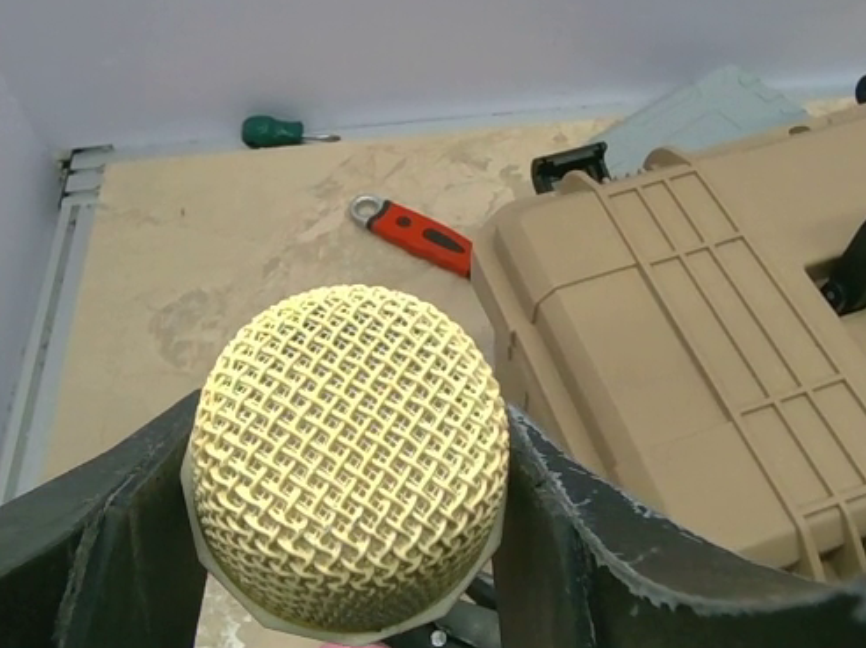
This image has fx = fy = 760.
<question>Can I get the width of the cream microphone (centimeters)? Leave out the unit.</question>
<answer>4.9</answer>
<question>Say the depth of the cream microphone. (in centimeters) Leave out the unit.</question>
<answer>11.0</answer>
